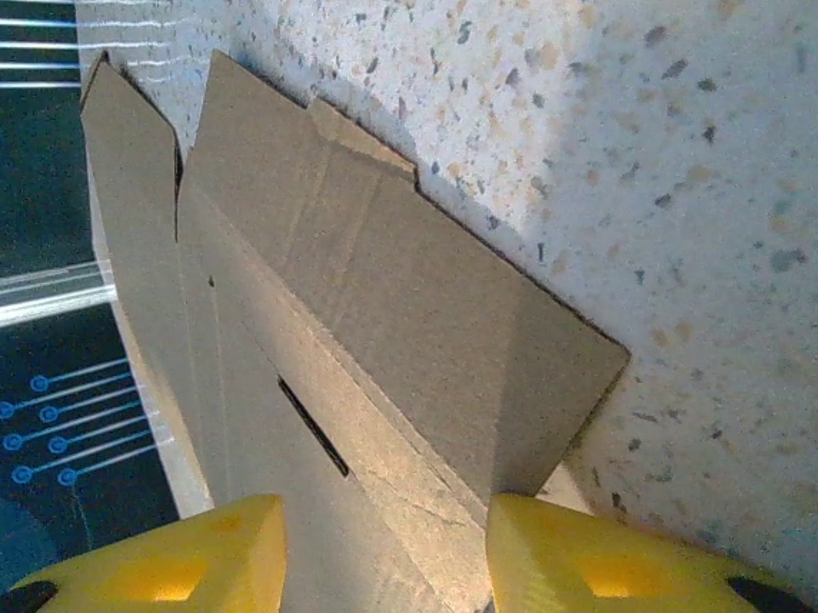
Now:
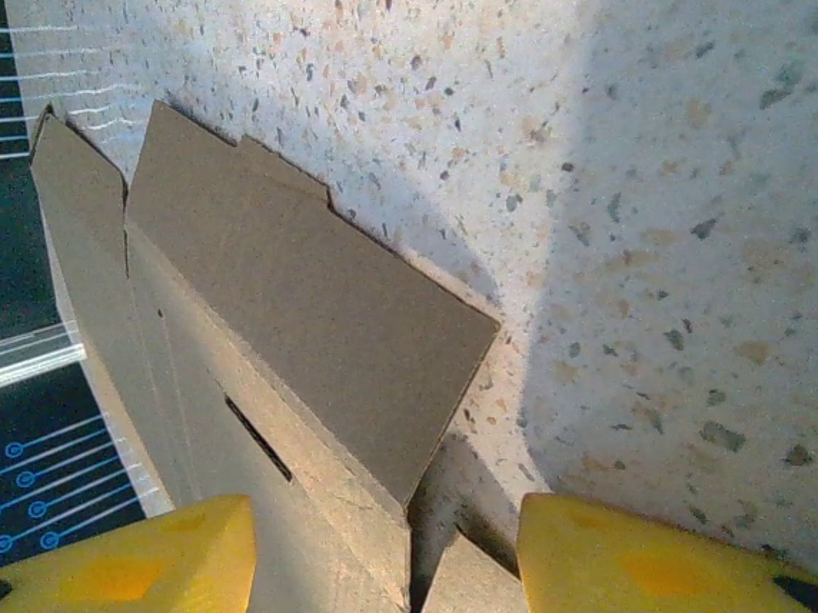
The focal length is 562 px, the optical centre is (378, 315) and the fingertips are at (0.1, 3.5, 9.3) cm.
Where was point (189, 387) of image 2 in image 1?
[235, 361]
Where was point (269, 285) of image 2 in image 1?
[351, 270]
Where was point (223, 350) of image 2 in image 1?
[294, 334]
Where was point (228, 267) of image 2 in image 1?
[303, 245]
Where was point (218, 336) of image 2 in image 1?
[290, 318]
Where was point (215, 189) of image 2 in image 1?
[284, 155]
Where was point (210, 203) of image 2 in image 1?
[280, 171]
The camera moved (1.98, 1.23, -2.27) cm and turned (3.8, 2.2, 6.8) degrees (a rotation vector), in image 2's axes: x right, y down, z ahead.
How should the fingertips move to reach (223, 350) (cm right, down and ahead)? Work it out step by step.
Match in image 1: (294, 334)
Lens distortion: small
With the camera's turn undone = (294, 334) rotated by (-3.8, -2.2, -6.8) degrees = (276, 383)
Shift in x = 276 - 223 = 53 px
Pixels from centre = 276 - 378 = -102 px
Depth = (focal length · move right - pixels from centre · move ahead) / shift = (562 · 1.98 - (-102) · (-2.27)) / 53 = (1112.76 - 231.54) / 53 = 881.22 / 53 = 16.6 cm
Right of the camera = (x - centre x) · depth / focal length = (223 - 378) · 16.6 / 562 = -4.6 cm
Down from the camera = (y - centre y) · depth / focal length = (350 - 315) · 16.6 / 562 = 1.0 cm
Offset = (right, down, depth) - fingertips = (-4.6, 1.0, 16.6) - (0.1, 3.5, 9.3) = (-4.7, -2.5, 7.3) cm
Between the fingers? no
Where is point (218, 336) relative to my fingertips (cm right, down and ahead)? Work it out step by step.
Match in image 1: (290, 318)
Lens distortion: small
With the camera's turn undone = (290, 318) rotated by (-3.8, -2.2, -6.8) degrees = (271, 367)
Shift in x = 271 - 218 = 53 px
Pixels from centre = 271 - 378 = -107 px
Depth = (focal length · move right - pixels from centre · move ahead) / shift = (562 · 1.98 - (-107) · (-2.27)) / 53 = (1112.76 - 242.89) / 53 = 869.87 / 53 = 16.4 cm
Right of the camera = (x - centre x) · depth / focal length = (218 - 378) · 16.4 / 562 = -4.7 cm
Down from the camera = (y - centre y) · depth / focal length = (336 - 315) · 16.4 / 562 = 0.6 cm
Offset = (right, down, depth) - fingertips = (-4.7, 0.6, 16.4) - (0.1, 3.5, 9.3) = (-4.8, -2.9, 7.1) cm
Between the fingers? no
